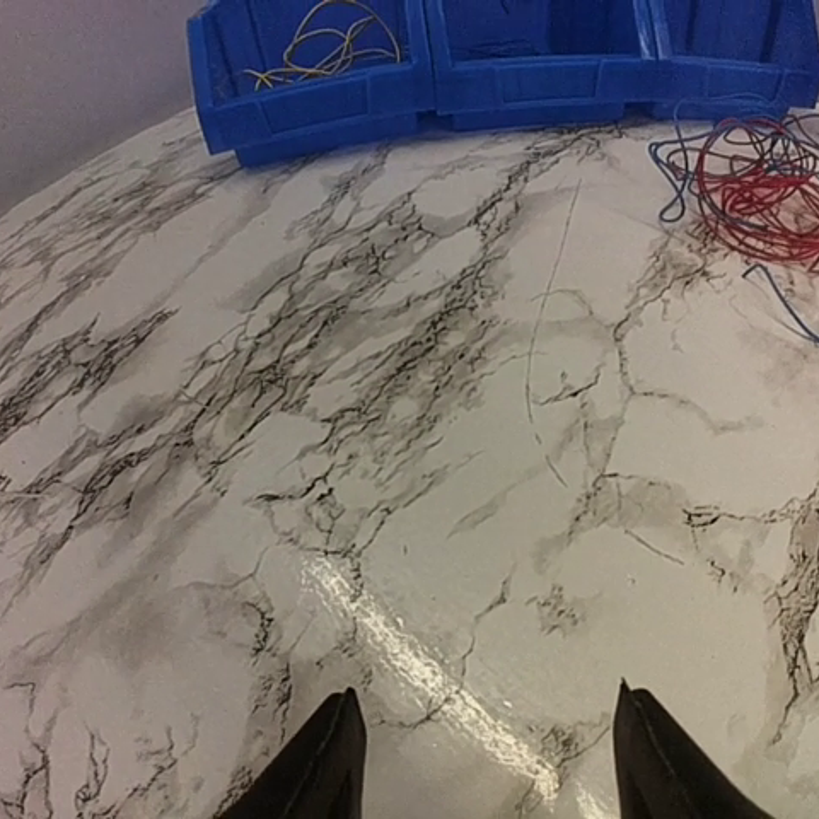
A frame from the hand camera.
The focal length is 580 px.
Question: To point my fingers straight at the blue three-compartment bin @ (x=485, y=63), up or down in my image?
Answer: Should be up.

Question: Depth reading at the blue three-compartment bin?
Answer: I'd estimate 12.6 inches.

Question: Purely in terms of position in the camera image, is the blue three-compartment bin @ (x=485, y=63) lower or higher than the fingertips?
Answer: In the camera image, the blue three-compartment bin @ (x=485, y=63) appears higher than the fingertips.

